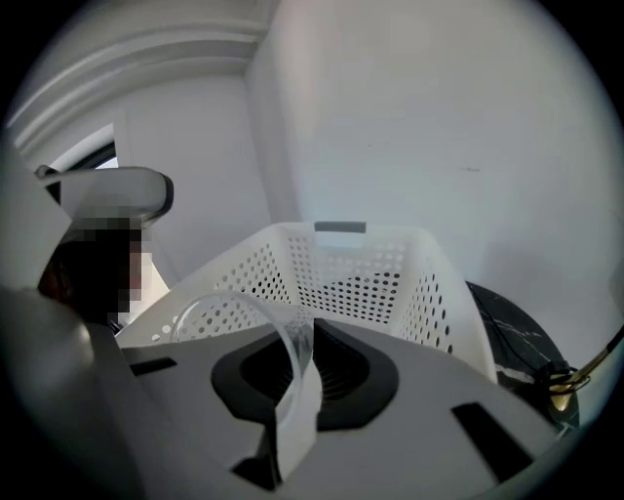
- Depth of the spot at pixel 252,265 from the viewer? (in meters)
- 0.219 meters
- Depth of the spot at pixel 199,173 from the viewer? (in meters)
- 0.811 meters
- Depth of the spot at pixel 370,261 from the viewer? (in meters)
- 0.215 meters
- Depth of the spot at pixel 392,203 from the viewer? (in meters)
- 0.413 meters
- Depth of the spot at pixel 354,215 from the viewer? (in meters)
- 0.551 meters
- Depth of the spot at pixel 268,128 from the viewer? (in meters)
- 0.737 meters
